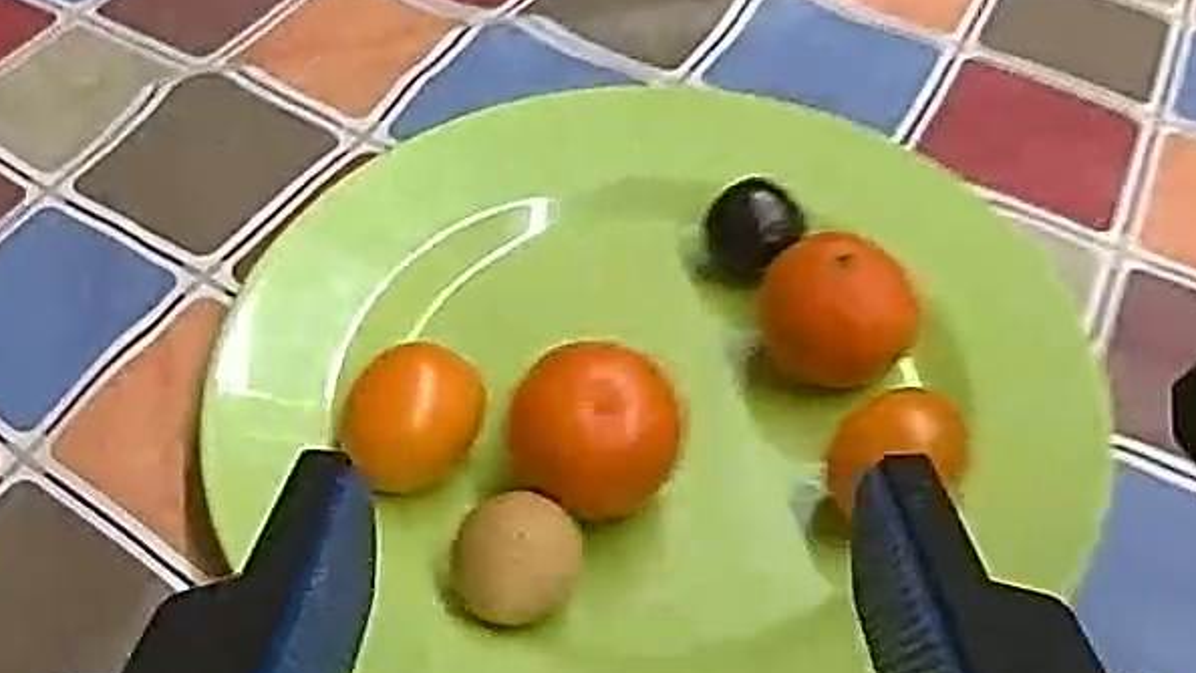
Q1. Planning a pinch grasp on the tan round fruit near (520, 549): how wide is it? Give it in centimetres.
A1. approx. 2.7 centimetres

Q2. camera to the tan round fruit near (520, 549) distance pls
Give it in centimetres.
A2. approx. 24.8 centimetres

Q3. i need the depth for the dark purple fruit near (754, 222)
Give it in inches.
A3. approx. 12.9 inches

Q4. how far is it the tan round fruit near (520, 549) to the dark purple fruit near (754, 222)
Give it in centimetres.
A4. approx. 11.8 centimetres

